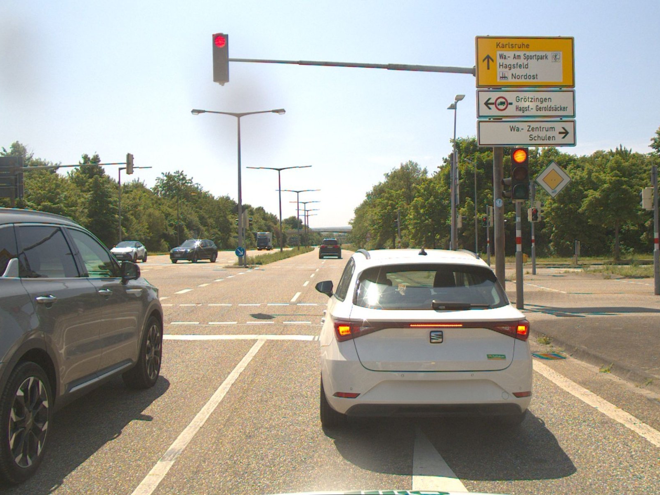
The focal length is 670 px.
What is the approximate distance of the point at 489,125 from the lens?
659 inches

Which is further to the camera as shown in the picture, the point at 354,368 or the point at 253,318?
the point at 253,318

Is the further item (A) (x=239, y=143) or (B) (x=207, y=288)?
(A) (x=239, y=143)

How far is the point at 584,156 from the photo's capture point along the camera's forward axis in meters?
65.7

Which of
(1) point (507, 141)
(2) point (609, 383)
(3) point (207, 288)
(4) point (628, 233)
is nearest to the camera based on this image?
(2) point (609, 383)

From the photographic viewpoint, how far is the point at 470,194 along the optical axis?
61050 millimetres

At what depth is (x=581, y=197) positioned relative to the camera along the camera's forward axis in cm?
5497

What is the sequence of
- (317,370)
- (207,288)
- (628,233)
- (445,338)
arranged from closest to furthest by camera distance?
(445,338) → (317,370) → (207,288) → (628,233)

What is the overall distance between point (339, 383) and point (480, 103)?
13.1 m

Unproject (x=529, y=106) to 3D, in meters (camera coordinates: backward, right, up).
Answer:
(-16.77, 5.09, 3.43)

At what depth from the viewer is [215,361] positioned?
8.51m

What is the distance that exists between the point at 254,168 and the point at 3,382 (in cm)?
6710

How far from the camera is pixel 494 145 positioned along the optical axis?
55.0 feet

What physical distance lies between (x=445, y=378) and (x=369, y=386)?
54 cm

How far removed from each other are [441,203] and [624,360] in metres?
57.0

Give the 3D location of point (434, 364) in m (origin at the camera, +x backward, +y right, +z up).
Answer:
(-4.70, 0.74, -0.79)

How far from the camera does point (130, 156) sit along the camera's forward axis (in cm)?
4037

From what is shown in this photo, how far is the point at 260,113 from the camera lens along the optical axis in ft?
133

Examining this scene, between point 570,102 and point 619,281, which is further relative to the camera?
point 619,281

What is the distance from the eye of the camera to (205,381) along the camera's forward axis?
733cm

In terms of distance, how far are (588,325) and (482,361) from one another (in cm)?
718

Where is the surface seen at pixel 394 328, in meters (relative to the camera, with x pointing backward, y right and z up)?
(-4.79, 0.47, -0.55)

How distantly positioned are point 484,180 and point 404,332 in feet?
190
